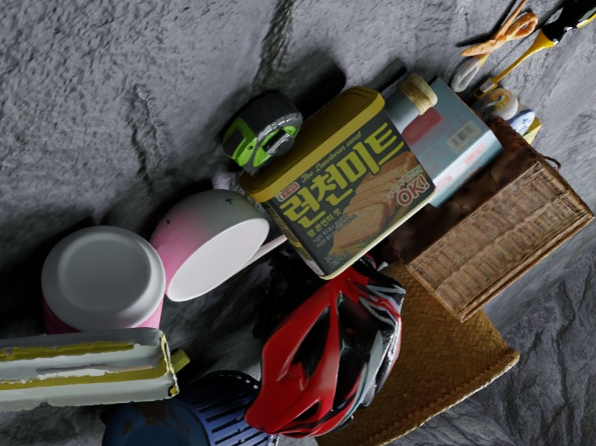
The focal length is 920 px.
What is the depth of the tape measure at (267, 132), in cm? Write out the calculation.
Edge pixels: (291, 101), (232, 161)
Actual size parallel to the image plane ~ 6.5 cm
Size in the image = sqrt((291 - 232)**2 + (161 - 101)**2) = 84 px
Distance from the camera = focal length * actual size / size in the image = 920 * 6.5 / 84 = 71.2 cm
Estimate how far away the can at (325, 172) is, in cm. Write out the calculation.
Edge pixels: (277, 228), (399, 129)
Actual size parallel to the image plane ~ 13.0 cm
Size in the image = sqrt((399 - 277)**2 + (228 - 129)**2) = 157 px
Distance from the camera = focal length * actual size / size in the image = 920 * 13.0 / 157 = 76.2 cm
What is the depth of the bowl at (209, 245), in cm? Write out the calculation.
Edge pixels: (165, 293), (268, 222)
Actual size parallel to the image plane ~ 10.4 cm
Size in the image = sqrt((268 - 165)**2 + (293 - 222)**2) = 125 px
Distance from the camera = focal length * actual size / size in the image = 920 * 10.4 / 125 = 76.5 cm
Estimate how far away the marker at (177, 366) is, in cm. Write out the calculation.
Edge pixels: (103, 423), (186, 353)
Actual size parallel to the image plane ~ 12.5 cm
Size in the image = sqrt((186 - 103)**2 + (423 - 353)**2) = 109 px
Distance from the camera = focal length * actual size / size in the image = 920 * 12.5 / 109 = 105.5 cm
